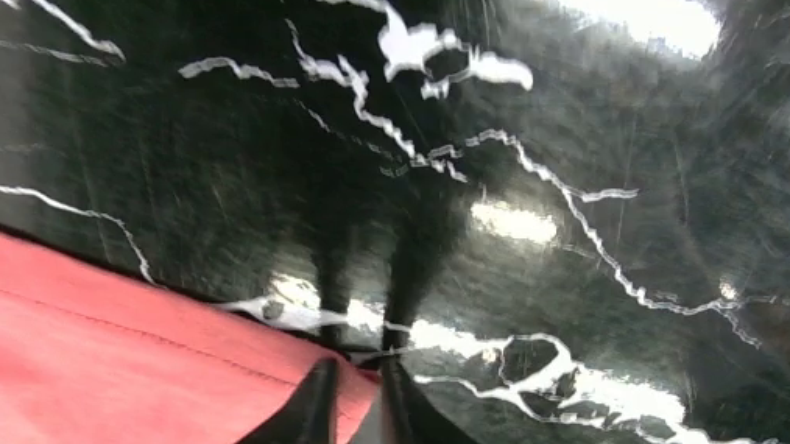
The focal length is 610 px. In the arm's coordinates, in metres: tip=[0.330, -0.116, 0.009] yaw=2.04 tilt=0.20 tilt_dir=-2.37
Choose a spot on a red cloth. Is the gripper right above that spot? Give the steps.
Red cloth: at (13, 359)
Where the gripper would land: (358, 364)
Gap right in the image ≈ -0.085 m
Gap up in the image ≈ 0.004 m
Image right, in the arm's axes = (cos(yaw), sin(yaw)) = (cos(2.04), sin(2.04)) = (-0.452, 0.892)
Image up, in the arm's axes = (-sin(yaw), cos(yaw)) = (-0.892, -0.452)
Move = gap right * image right + gap up * image up = -0.085 * (-0.452, 0.892) + 0.004 * (-0.892, -0.452) = (0.035, -0.078) m
New position = tip + move = (0.330, -0.116) + (0.035, -0.078) = (0.365, -0.194) m
Length of the move = sqrt(0.035^2 + (-0.078)^2) = 0.085 m
Lined up (within 0.02 m)? 0.085 >= 0.02, so no
